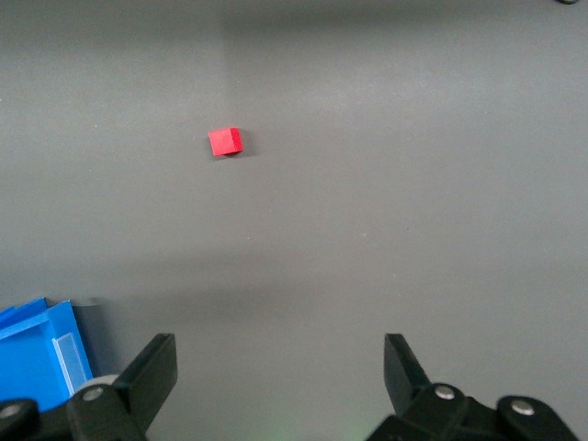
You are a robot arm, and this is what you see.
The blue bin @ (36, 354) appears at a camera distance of fifty-nine centimetres.
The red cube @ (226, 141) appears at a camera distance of fifty-two centimetres.
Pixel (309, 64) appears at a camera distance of fifty-two centimetres.
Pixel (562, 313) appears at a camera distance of sixty-one centimetres.
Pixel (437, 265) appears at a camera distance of fifty-nine centimetres.
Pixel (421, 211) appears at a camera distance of fifty-seven centimetres.
